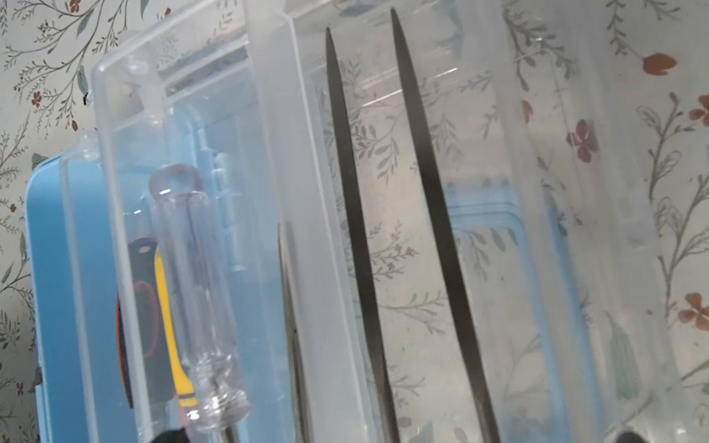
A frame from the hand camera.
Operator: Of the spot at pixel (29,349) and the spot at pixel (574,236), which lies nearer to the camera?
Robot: The spot at pixel (574,236)
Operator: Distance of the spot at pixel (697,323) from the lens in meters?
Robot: 0.17 m
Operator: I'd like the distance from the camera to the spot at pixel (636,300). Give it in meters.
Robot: 0.18 m
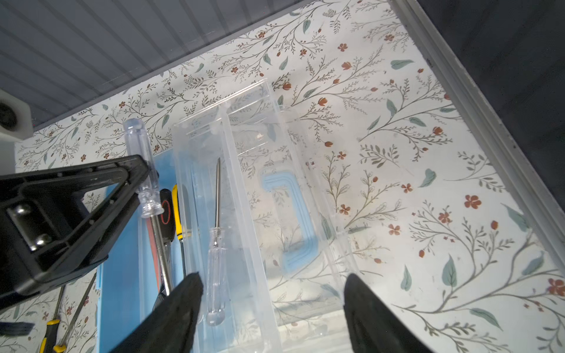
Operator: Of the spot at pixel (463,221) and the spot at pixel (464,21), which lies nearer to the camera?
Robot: The spot at pixel (463,221)
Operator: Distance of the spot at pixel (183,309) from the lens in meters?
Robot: 0.07 m
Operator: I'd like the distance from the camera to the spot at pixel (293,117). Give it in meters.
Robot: 0.34 m
